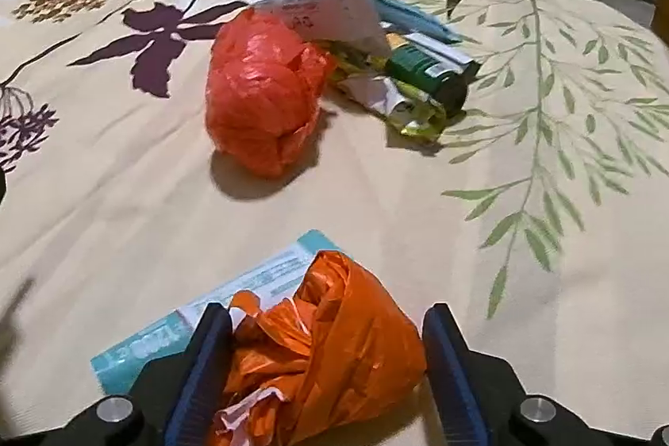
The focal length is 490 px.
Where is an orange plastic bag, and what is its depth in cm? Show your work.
Location: (264, 82)
Opposite edges: (207, 79), (318, 108)
Size in pixels = sqrt((318 - 207)**2 + (108 - 79)**2) = 115 px
Real size ~ 4.5 cm
Distance = focal length * real size / size in pixels = 490 * 4.5 / 115 = 19.2 cm
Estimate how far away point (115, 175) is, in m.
0.201
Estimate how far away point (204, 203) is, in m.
0.186
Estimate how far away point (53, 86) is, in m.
0.264
